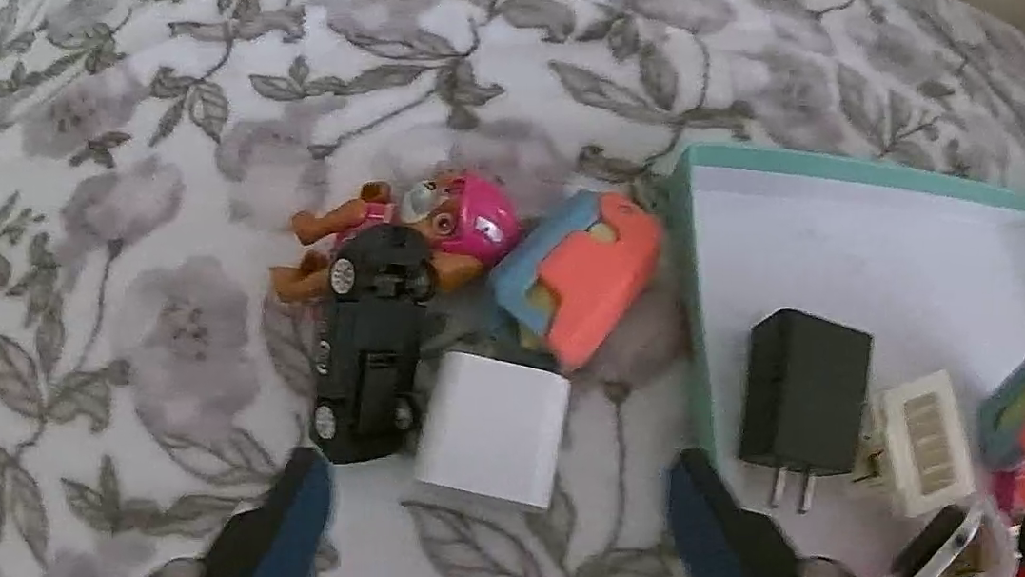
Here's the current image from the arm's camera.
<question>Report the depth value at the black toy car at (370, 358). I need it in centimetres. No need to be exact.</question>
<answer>Approximately 17 cm.</answer>
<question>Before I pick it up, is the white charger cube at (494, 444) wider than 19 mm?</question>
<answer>Yes.</answer>
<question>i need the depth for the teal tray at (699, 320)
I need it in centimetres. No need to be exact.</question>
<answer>It's 18 cm away.</answer>
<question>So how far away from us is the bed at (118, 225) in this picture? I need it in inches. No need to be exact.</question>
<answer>Roughly 8 in from the viewpoint.</answer>
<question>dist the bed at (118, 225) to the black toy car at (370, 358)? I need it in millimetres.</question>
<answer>Roughly 145 mm in a straight line.</answer>
